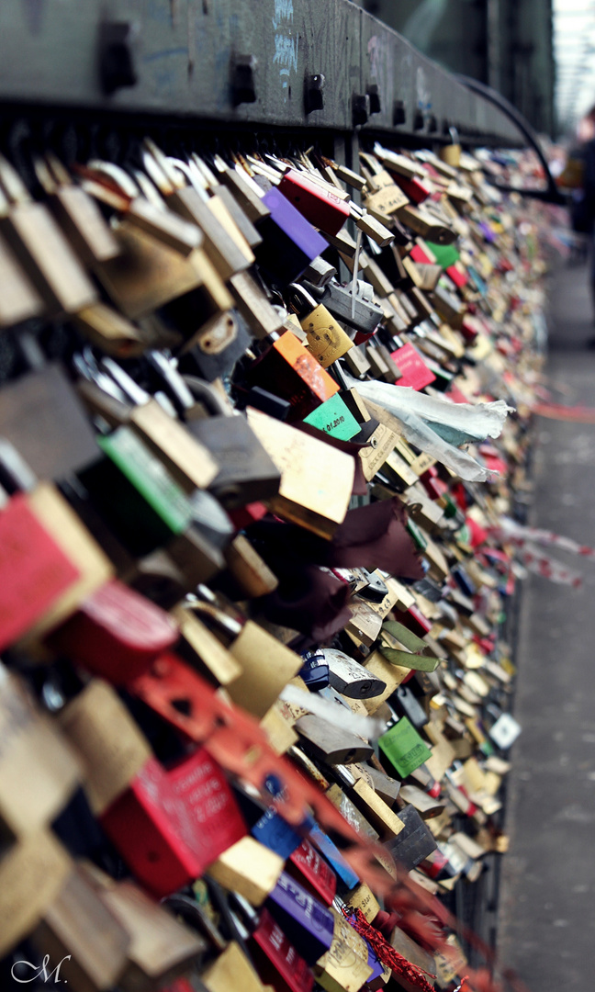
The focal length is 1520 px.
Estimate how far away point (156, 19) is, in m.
0.515
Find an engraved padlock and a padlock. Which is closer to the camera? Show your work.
Engraved padlock: at (319, 327), depth ≈ 68.2 cm
Padlock: at (156, 832), depth ≈ 44.9 cm
Comparison: 44.9 < 68.2
Answer: padlock
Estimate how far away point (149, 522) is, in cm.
44.7
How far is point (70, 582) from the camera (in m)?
0.400
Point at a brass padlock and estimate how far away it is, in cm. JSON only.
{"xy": [252, 659], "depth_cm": 50.9}
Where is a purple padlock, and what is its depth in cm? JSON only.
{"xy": [286, 240], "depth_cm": 61.1}
